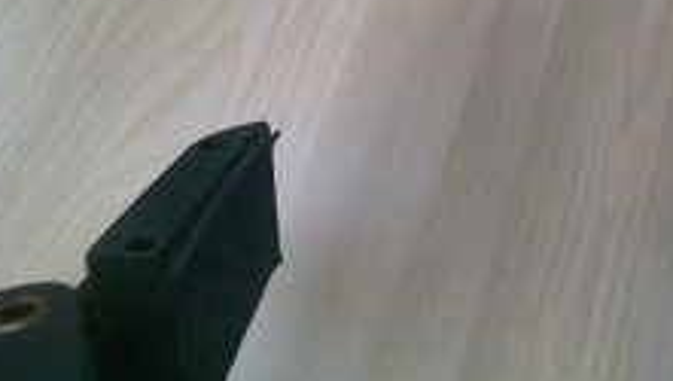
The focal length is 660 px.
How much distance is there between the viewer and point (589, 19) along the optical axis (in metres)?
0.28

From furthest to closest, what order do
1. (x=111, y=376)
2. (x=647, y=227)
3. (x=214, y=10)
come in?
(x=214, y=10) > (x=647, y=227) > (x=111, y=376)

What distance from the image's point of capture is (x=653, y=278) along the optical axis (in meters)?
0.23

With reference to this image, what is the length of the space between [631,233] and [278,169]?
5.41 inches

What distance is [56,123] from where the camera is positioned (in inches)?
10.94

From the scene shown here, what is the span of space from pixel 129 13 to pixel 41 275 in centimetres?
11.8

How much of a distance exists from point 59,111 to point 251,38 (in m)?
0.08

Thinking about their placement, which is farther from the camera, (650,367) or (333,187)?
(333,187)

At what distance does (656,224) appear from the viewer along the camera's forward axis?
240 mm

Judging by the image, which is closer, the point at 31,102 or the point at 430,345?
the point at 430,345

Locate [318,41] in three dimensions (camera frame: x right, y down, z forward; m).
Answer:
(-0.007, -0.065, 0.286)

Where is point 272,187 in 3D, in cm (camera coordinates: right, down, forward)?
(-0.9, -0.1, 10.2)

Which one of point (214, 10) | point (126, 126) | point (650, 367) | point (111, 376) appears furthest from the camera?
point (214, 10)

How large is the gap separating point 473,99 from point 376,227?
0.07 m

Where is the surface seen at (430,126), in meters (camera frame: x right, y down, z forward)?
(0.039, -0.026, 0.264)

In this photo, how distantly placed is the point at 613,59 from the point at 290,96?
0.14 metres

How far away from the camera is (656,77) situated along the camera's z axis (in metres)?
0.27

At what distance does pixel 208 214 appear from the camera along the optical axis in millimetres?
80

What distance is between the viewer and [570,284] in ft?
0.77

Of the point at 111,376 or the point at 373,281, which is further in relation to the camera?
the point at 373,281

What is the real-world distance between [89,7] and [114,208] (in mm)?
100

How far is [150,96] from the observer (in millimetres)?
280

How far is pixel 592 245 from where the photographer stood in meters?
0.24
